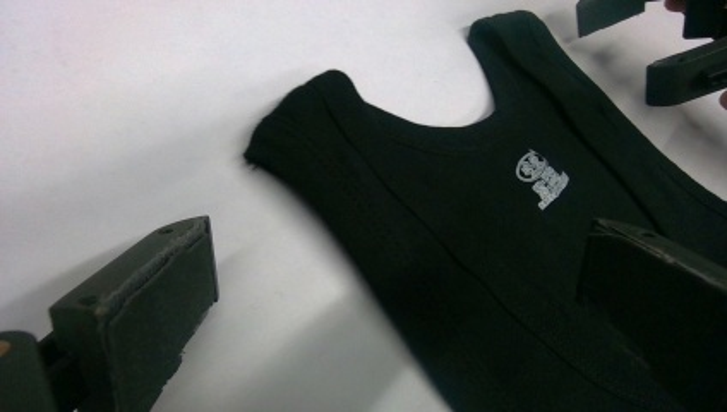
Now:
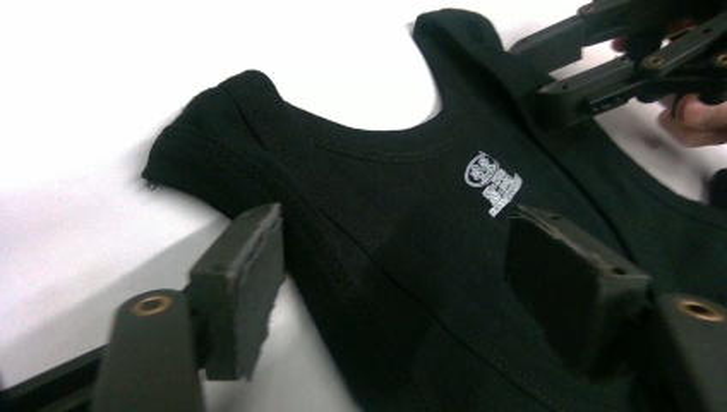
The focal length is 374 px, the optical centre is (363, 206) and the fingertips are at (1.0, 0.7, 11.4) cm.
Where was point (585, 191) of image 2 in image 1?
[628, 189]
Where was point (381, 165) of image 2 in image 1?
[442, 158]
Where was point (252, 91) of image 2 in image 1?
[336, 89]
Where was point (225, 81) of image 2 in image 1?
[312, 79]
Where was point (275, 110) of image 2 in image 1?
[354, 106]
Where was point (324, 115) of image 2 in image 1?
[393, 112]
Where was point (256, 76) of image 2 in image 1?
[338, 76]
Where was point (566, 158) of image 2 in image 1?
[613, 158]
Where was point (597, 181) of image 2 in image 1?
[640, 180]
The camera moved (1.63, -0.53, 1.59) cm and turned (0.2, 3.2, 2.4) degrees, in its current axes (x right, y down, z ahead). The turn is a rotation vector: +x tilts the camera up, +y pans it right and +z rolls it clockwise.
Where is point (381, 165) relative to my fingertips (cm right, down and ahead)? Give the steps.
In image 1: (442, 158)
Lens distortion: small
Corrected for the turn = (442, 158) rotated by (-0.2, -3.2, -2.4) degrees = (418, 157)
Parallax in x = 418 - 381 = 37 px
Pixels from centre = 418 - 363 = 55 px
Depth = (focal length · move right - pixels from centre · move ahead) / parallax = (374 · 1.63 - 55 · 1.59) / 37 = (609.62 - 87.45) / 37 = 522.17 / 37 = 14.1 cm
Right of the camera = (x - centre x) · depth / focal length = (381 - 363) · 14.1 / 374 = 0.7 cm
Down from the camera = (y - centre y) · depth / focal length = (165 - 206) · 14.1 / 374 = -1.5 cm
Offset = (right, down, depth) - fingertips = (0.7, -1.5, 14.1) - (1.0, 0.7, 11.4) = (-0.3, -2.2, 2.7) cm
Is that point where the fingertips would close? no
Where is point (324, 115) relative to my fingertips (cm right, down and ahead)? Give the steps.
In image 1: (393, 112)
Lens distortion: small
Corrected for the turn = (393, 112) rotated by (-0.2, -3.2, -2.4) degrees = (368, 113)
Parallax in x = 368 - 324 = 44 px
Pixels from centre = 368 - 363 = 5 px
Depth = (focal length · move right - pixels from centre · move ahead) / parallax = (374 · 1.63 - 5 · 1.59) / 44 = (609.62 - 7.95) / 44 = 601.67 / 44 = 13.7 cm
Right of the camera = (x - centre x) · depth / focal length = (324 - 363) · 13.7 / 374 = -1.4 cm
Down from the camera = (y - centre y) · depth / focal length = (115 - 206) · 13.7 / 374 = -3.3 cm
Offset = (right, down, depth) - fingertips = (-1.4, -3.3, 13.7) - (1.0, 0.7, 11.4) = (-2.4, -4.0, 2.3) cm
Is that point where the fingertips would close? no
